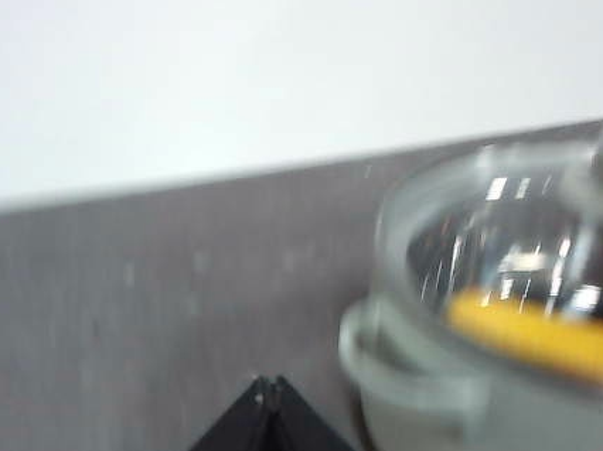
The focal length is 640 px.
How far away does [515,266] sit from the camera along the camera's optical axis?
1.338ft

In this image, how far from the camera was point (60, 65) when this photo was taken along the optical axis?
0.66m

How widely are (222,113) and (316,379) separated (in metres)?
0.39

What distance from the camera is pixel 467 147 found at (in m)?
0.81

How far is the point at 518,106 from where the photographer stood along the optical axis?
839 mm

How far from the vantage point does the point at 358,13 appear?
0.73 m

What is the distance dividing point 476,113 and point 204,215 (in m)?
0.38

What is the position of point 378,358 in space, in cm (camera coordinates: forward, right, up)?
(29.0, 3.5, -6.0)

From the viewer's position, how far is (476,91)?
2.666ft

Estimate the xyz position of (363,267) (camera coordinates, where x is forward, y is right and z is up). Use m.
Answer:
(0.567, 0.054, -0.038)

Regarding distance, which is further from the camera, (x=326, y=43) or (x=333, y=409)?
(x=326, y=43)

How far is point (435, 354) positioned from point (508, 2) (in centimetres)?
62.1

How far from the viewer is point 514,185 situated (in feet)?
1.32

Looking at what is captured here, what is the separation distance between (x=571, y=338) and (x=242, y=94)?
0.49 m

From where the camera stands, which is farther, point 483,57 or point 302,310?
point 483,57

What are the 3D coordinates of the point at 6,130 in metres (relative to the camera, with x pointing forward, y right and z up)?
(0.677, -0.312, 0.100)

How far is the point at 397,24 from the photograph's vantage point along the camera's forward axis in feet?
2.45

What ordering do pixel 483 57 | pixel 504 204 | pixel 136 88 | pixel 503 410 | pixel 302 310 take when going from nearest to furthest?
pixel 503 410
pixel 504 204
pixel 302 310
pixel 136 88
pixel 483 57

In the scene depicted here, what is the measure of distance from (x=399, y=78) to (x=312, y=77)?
0.11 metres

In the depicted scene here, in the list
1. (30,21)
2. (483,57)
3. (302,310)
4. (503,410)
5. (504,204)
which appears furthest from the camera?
(483,57)

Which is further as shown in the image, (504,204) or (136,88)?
(136,88)

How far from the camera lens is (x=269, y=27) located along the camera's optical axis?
2.322ft

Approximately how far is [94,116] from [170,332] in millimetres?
312
